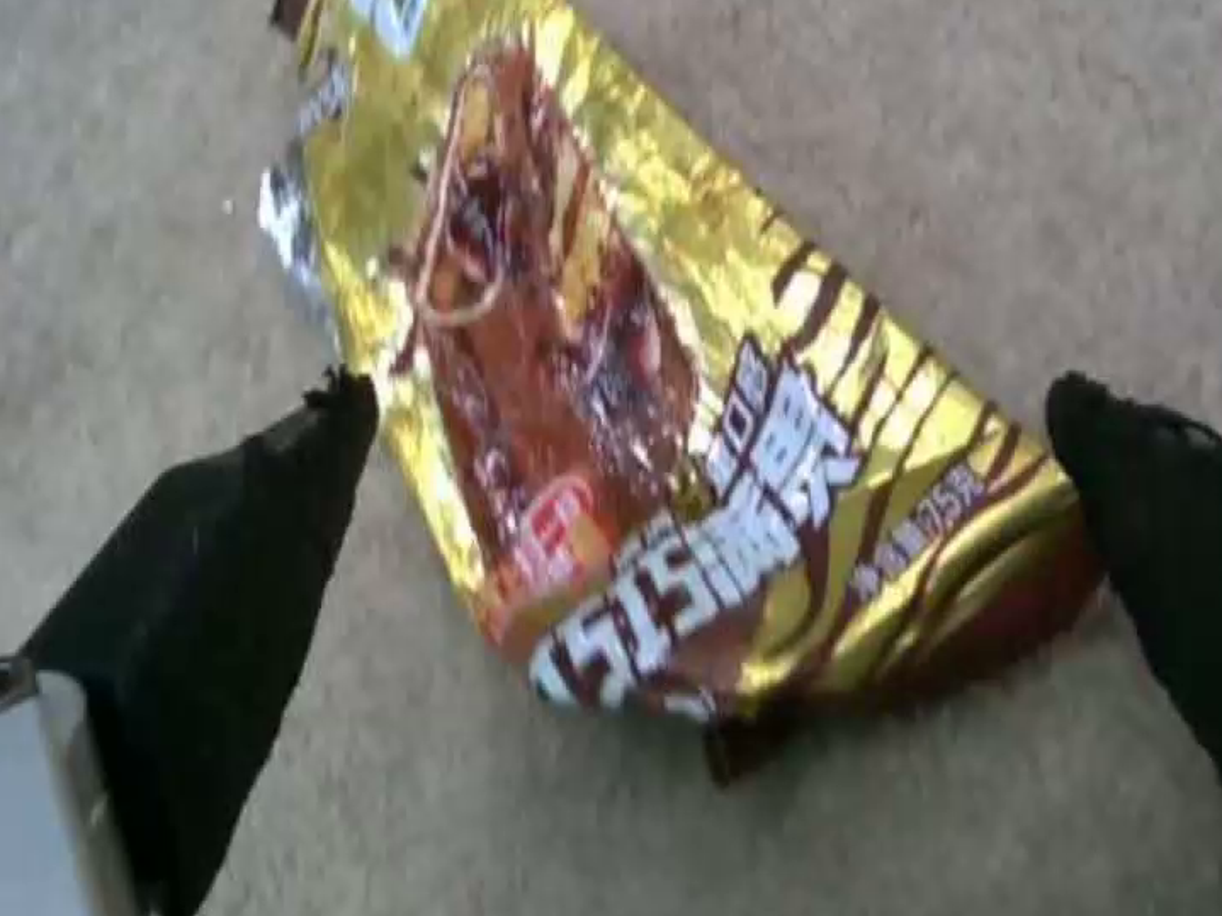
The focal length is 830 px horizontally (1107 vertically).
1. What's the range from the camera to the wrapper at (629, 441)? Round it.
Around 0.13 m.
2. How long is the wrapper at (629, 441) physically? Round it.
Around 0.17 m.
